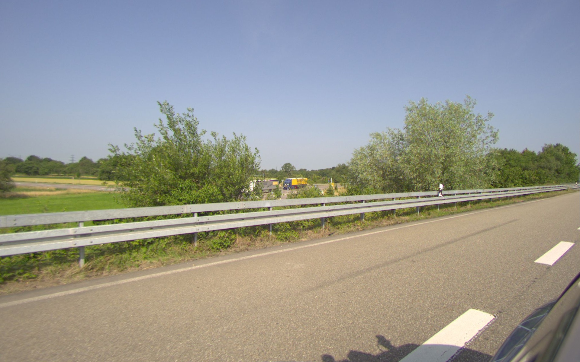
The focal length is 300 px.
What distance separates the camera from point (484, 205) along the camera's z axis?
16.5 meters

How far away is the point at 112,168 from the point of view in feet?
37.0

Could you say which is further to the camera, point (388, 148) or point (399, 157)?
point (388, 148)

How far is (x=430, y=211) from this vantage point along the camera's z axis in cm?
1347

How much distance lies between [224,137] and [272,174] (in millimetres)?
2578

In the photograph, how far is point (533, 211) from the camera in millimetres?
14099

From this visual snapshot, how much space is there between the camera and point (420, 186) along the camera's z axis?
1830cm

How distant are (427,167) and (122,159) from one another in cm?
1849

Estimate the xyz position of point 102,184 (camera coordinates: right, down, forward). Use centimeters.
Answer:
(-690, 24, 1124)

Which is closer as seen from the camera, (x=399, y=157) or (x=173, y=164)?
(x=173, y=164)

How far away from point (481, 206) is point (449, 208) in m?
2.85

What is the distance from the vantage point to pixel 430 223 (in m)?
10.1

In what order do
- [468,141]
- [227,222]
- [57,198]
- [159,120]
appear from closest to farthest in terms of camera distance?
[227,222], [159,120], [468,141], [57,198]

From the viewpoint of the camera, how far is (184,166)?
10.4 m

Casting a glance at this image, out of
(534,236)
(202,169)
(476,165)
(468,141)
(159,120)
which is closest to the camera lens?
(534,236)

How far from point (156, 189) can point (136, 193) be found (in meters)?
1.43

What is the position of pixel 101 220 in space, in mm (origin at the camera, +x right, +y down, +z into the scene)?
(-3269, 743, 5310)

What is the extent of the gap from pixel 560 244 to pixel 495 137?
1602 cm

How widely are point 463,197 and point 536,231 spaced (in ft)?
23.0

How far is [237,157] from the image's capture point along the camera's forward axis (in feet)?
36.5

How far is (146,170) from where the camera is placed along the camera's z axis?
1075 cm

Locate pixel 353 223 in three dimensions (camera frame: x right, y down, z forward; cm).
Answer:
(223, 149, 995)

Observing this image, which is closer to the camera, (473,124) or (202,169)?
(202,169)
